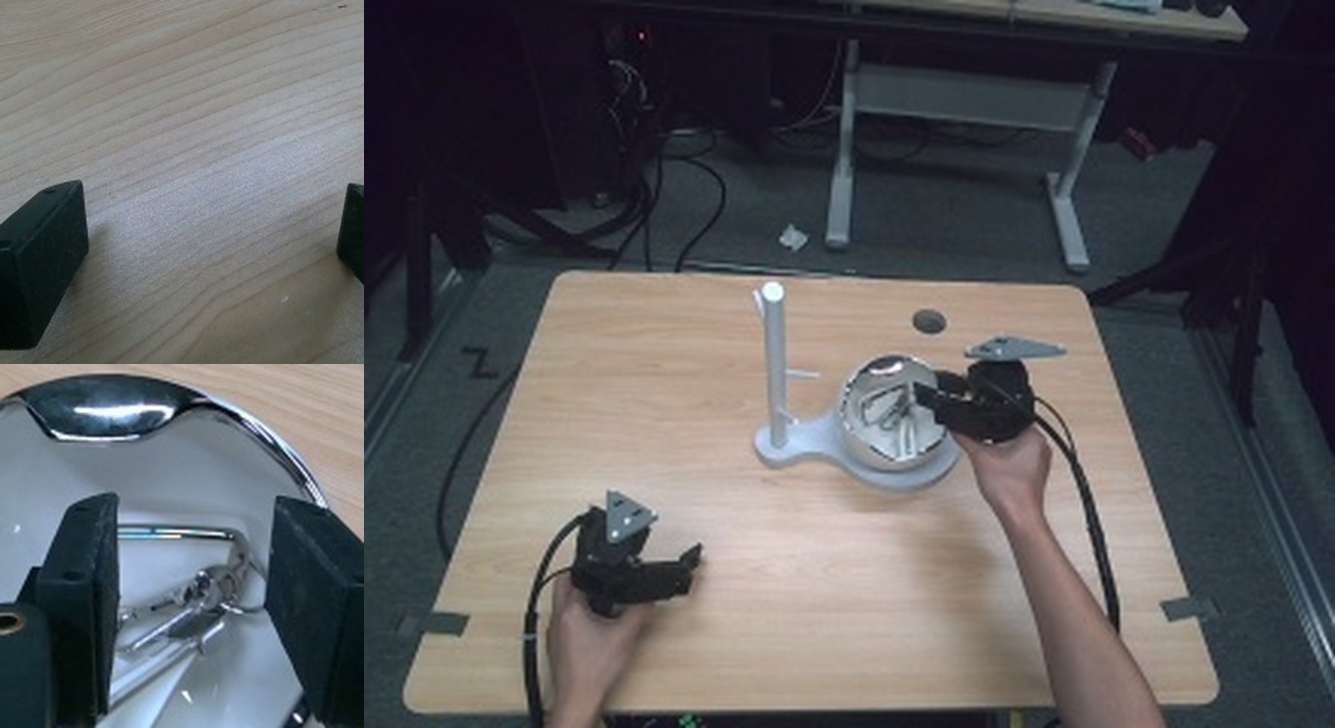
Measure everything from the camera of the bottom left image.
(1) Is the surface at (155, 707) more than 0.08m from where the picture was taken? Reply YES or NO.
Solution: YES
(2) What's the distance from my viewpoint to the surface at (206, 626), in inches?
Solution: About 7.0in from the camera.
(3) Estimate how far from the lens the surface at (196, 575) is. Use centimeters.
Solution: 18.5cm, roughly.
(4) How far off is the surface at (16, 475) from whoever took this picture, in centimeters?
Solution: The camera is 17.7cm from the surface at (16, 475).
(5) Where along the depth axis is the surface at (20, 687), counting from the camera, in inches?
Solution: 2.3in.
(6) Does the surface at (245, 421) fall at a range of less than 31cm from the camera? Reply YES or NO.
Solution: YES
